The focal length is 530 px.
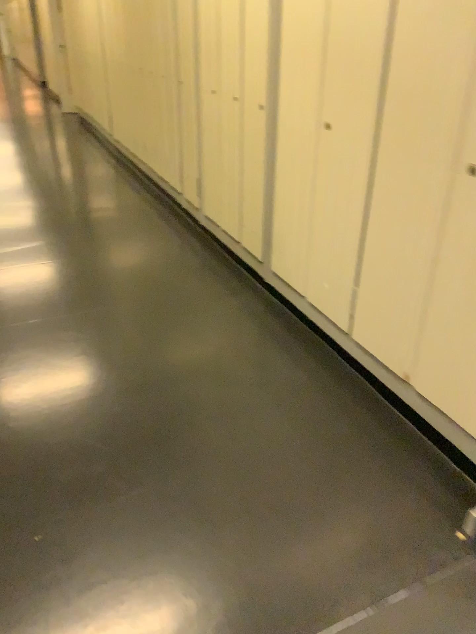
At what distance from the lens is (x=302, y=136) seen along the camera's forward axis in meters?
2.19

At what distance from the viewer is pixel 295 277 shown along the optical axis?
2.49 metres

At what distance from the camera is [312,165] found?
7.11 feet

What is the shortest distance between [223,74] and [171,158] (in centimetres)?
120

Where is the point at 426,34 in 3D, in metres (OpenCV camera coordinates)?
(0.54, -0.78, 1.49)

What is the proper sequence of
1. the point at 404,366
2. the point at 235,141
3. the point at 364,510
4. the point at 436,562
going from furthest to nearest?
the point at 235,141 → the point at 404,366 → the point at 364,510 → the point at 436,562

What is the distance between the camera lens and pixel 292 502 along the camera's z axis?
5.48ft

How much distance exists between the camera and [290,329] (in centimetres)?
258

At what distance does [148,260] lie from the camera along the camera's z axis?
131 inches

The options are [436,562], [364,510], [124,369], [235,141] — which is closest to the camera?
[436,562]

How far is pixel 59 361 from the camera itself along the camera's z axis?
7.64ft

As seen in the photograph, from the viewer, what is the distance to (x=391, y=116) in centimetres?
168

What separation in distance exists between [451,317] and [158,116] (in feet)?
9.98

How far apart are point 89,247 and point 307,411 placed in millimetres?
2068

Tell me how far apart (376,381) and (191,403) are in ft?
2.44

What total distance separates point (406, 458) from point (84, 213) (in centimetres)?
313

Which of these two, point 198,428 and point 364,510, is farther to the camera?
point 198,428

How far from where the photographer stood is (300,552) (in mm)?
1515

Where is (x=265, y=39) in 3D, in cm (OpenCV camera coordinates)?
(12, -120, 232)

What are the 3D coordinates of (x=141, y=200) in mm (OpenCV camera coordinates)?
(-795, -910, 4367)

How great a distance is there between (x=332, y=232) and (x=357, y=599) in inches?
51.5

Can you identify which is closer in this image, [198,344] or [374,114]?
[374,114]

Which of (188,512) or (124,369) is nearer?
(188,512)
